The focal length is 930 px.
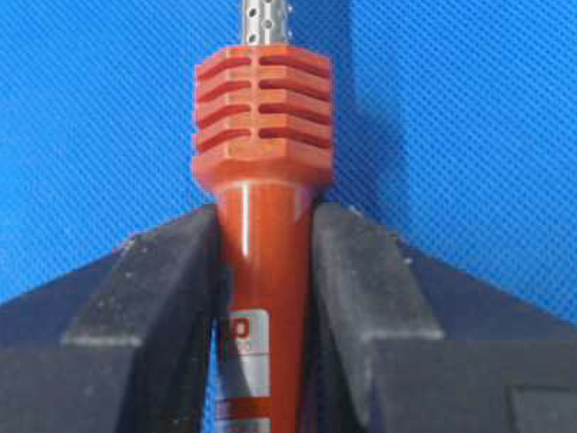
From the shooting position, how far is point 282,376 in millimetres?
141

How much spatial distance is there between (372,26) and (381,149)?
0.023 metres

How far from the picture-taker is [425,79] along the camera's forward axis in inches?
6.17

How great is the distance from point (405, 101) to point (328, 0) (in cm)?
2.4

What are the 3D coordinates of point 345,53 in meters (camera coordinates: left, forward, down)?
(-0.010, 0.162, -0.028)

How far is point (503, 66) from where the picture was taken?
6.08 inches

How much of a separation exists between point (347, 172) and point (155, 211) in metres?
0.034

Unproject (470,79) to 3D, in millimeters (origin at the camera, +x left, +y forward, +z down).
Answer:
(-30, 155, -23)

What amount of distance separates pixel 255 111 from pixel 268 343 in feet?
0.119

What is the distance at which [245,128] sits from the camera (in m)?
0.146

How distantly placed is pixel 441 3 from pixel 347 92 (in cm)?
2.2

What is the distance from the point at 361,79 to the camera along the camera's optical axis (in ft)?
0.523

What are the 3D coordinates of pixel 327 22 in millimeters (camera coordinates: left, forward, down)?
(-7, 164, -34)

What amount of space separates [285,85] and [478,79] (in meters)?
0.033

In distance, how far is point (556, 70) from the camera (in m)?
0.152

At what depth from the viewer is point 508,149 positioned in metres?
0.150

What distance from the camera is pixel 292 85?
14.9 centimetres

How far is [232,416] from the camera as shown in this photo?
14.0 centimetres
